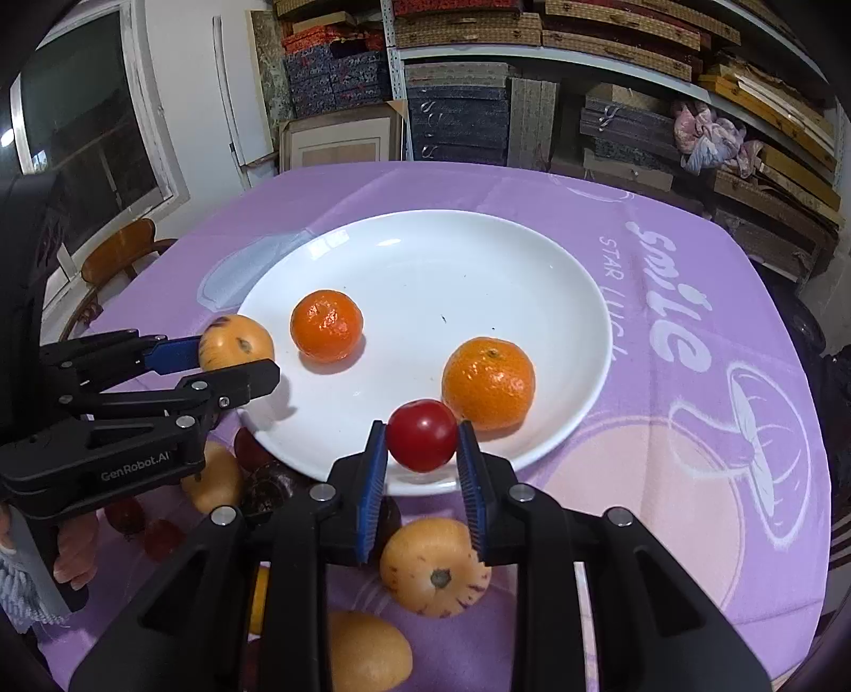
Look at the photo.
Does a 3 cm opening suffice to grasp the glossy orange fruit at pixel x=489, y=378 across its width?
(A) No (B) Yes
A

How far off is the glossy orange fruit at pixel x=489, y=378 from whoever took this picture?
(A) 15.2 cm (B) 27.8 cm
A

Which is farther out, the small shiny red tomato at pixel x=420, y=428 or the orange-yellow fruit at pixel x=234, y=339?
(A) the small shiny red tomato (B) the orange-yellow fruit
B

